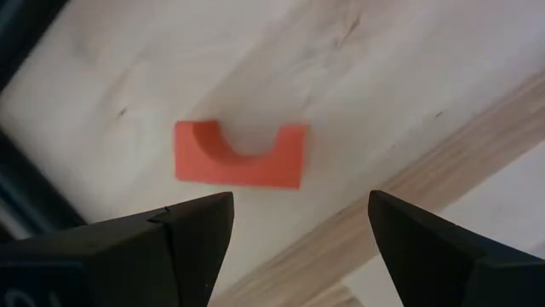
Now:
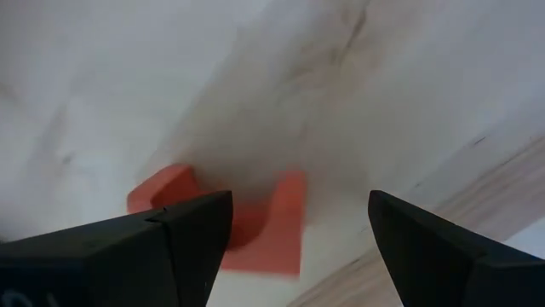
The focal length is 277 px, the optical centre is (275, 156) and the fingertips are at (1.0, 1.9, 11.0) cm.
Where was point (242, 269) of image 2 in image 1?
[253, 183]
